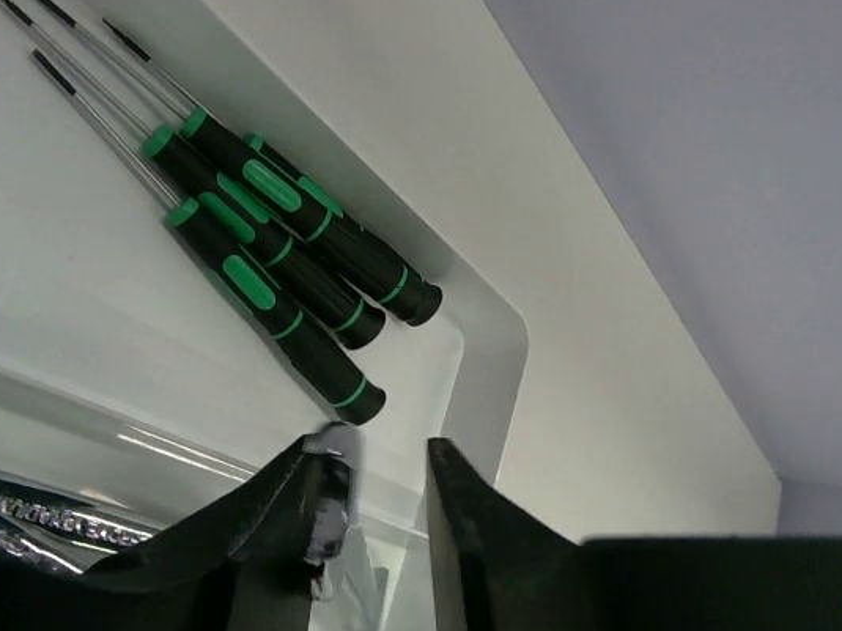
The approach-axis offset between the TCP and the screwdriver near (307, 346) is 59 mm.
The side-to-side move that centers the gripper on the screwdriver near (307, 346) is 26 mm to the left.
